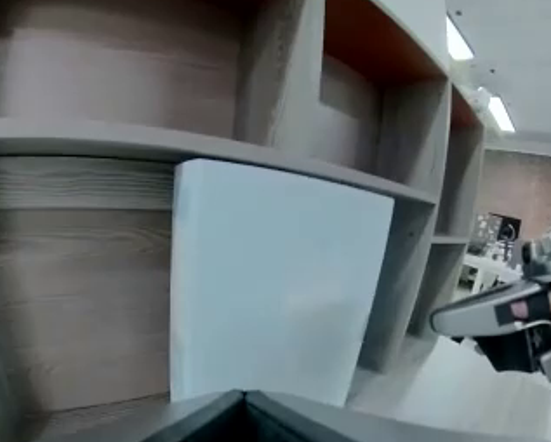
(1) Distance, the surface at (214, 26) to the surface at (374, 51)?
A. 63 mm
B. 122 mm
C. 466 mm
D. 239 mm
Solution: D. 239 mm
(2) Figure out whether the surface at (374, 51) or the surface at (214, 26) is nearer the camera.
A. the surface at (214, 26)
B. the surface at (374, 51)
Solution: A. the surface at (214, 26)
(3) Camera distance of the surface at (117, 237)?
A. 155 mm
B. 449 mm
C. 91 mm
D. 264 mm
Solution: D. 264 mm
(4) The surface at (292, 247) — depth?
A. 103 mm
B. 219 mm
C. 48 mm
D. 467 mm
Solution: B. 219 mm
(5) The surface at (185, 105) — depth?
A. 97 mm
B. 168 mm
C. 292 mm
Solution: C. 292 mm
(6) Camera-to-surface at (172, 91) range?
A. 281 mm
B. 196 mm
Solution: A. 281 mm
